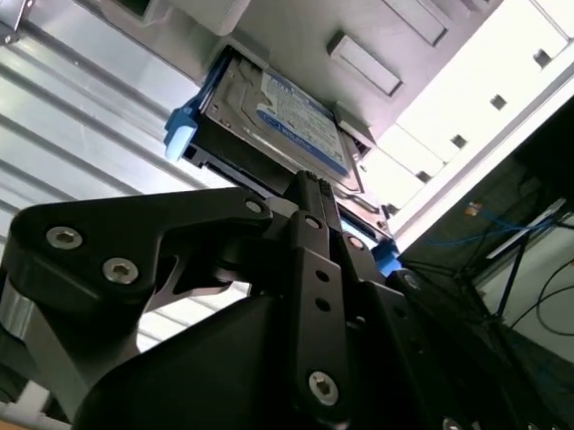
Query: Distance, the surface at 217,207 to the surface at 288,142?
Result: about 85 mm
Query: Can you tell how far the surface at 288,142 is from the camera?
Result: about 183 mm
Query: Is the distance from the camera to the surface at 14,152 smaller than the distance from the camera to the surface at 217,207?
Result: no
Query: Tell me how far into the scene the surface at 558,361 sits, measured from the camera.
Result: about 1540 mm
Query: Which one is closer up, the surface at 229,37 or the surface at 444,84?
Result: the surface at 229,37
